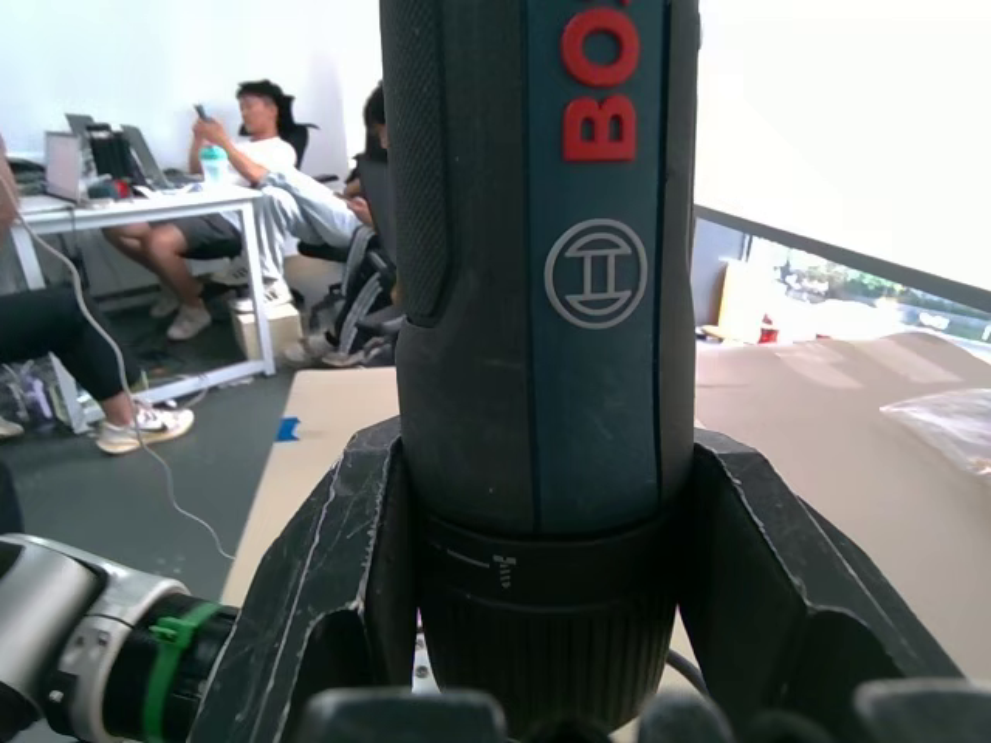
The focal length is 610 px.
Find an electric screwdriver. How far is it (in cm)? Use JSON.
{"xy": [542, 115], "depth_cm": 5.9}
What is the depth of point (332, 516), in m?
0.067
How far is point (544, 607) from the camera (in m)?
0.073
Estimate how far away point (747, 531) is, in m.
0.065
